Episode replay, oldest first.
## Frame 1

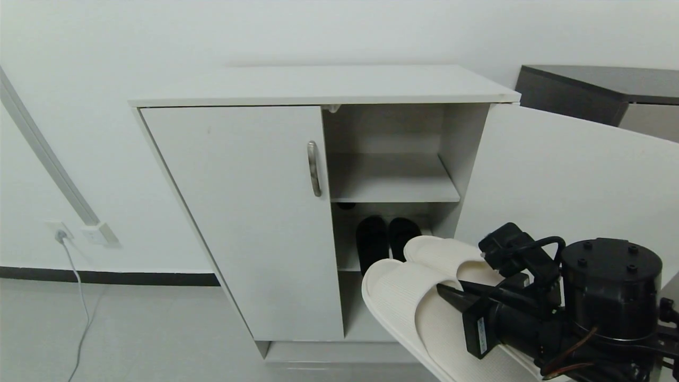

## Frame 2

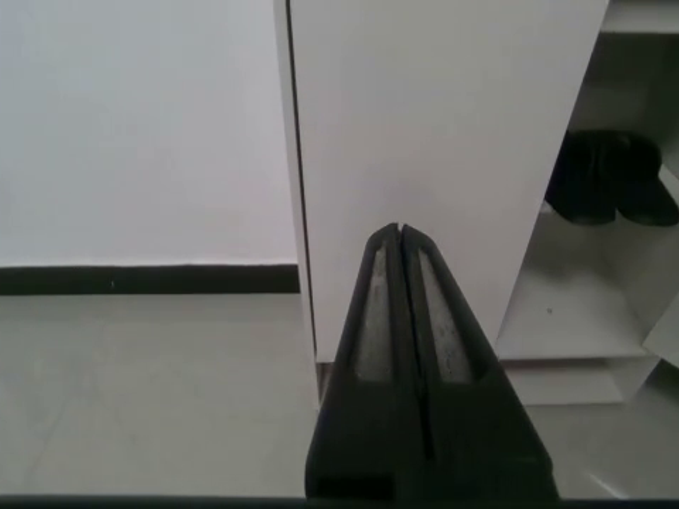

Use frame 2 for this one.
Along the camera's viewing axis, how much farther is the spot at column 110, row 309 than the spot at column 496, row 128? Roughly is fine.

49 cm.

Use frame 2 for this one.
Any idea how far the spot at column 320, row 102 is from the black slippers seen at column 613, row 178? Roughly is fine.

40 cm.

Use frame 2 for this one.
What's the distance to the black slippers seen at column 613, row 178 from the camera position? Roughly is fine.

57 cm.

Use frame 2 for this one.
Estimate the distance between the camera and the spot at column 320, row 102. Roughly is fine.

38 cm.

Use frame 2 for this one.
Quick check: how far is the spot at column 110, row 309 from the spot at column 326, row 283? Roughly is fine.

56 cm.

